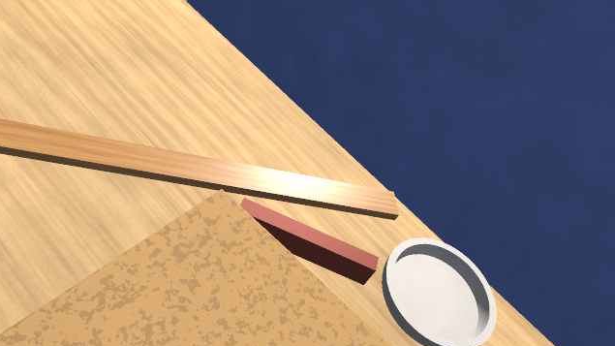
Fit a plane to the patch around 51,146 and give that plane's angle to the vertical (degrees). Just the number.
90
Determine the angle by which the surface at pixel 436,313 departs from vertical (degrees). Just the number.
90
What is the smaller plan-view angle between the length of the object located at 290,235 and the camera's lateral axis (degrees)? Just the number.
15
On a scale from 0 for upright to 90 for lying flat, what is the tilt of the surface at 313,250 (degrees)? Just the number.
0
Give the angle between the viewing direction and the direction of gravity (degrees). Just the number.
46
